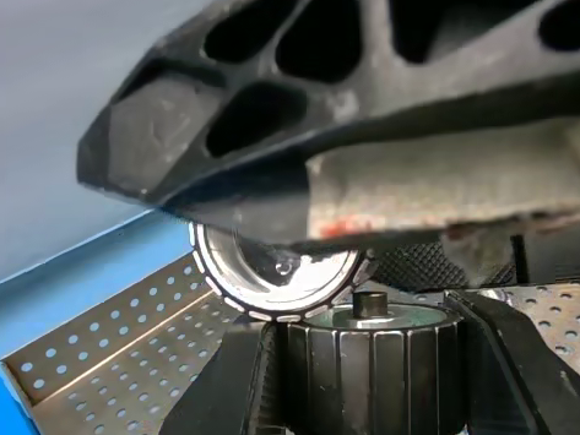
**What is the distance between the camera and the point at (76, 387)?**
about 37.3 cm

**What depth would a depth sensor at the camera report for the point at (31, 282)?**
about 55.1 cm

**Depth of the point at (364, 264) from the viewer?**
about 8.6 cm

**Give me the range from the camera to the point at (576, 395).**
about 6.1 cm

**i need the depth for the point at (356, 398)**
about 7.5 cm

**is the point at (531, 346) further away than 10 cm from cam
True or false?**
false

